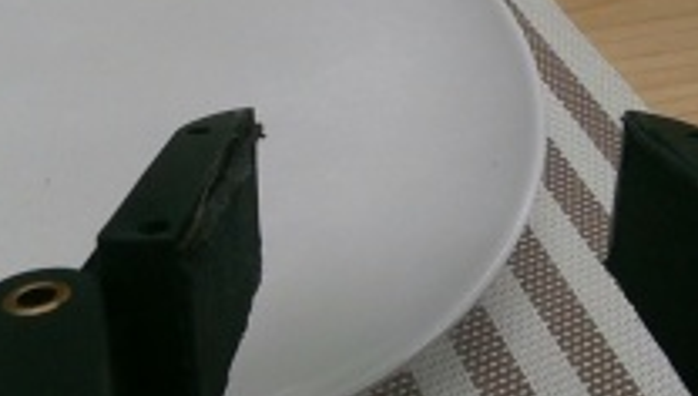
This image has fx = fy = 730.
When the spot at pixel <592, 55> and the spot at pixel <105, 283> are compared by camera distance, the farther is the spot at pixel <592, 55>.
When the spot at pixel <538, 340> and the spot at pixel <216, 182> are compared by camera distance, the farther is the spot at pixel <538, 340>.
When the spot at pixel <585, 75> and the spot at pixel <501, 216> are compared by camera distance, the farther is the spot at pixel <585, 75>.
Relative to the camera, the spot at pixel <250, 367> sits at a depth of 14.2 centimeters.
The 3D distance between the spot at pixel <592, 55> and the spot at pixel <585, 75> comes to 1.1 centimeters.
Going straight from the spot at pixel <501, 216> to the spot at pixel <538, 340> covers 2.9 centimeters.
